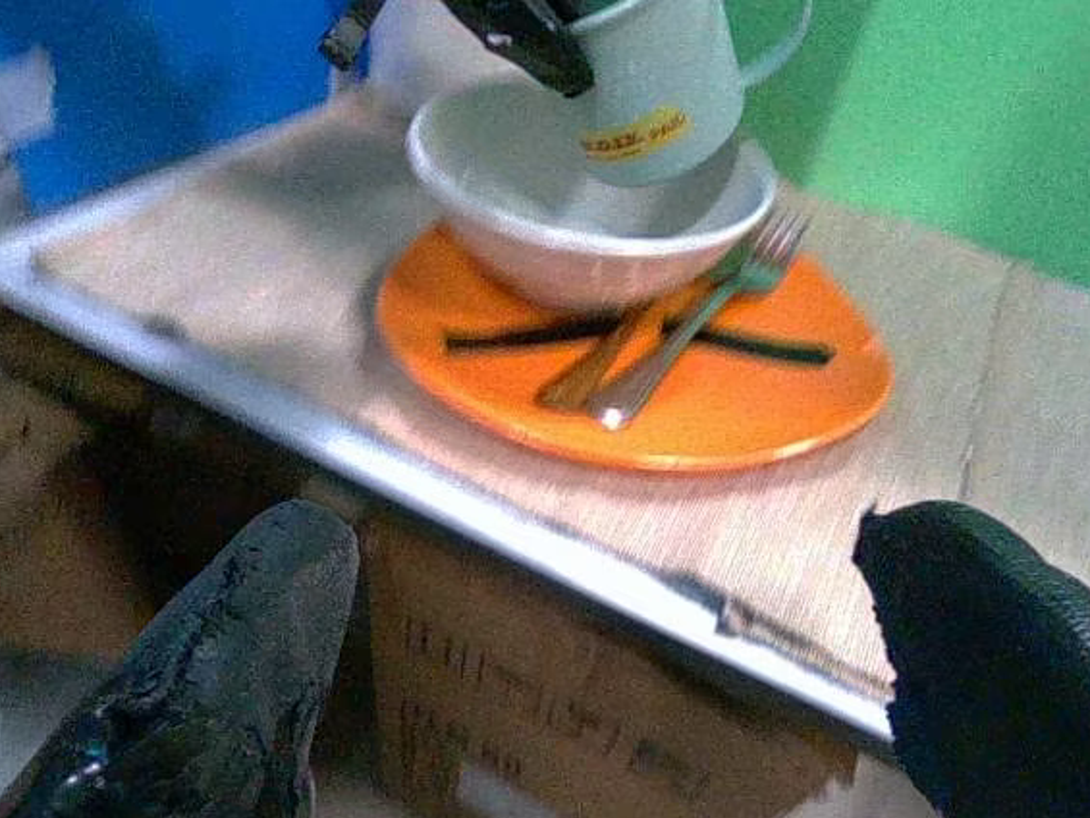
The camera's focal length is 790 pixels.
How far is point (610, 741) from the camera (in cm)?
55.1
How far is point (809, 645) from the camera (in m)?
0.278
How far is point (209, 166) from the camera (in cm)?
45.6
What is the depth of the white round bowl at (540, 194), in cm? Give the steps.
True span: about 13.5 cm
Opposite edges: (409, 159), (729, 245)
Span in pixels = sqrt((729 - 409)^2 + (245 - 159)^2) = 331 px
Depth = focal length * true span / span in pixels = 790 * 13.5 / 331 = 32.2 cm
